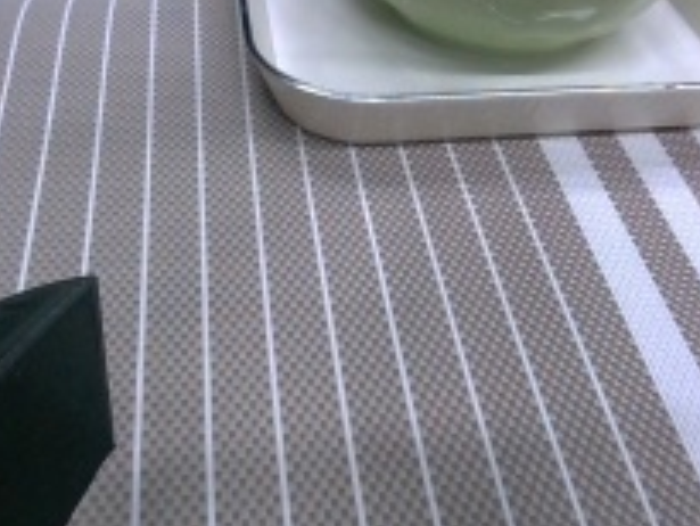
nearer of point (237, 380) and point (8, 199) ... point (237, 380)
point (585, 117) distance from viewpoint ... 19.5 centimeters
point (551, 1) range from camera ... 19.0 centimeters
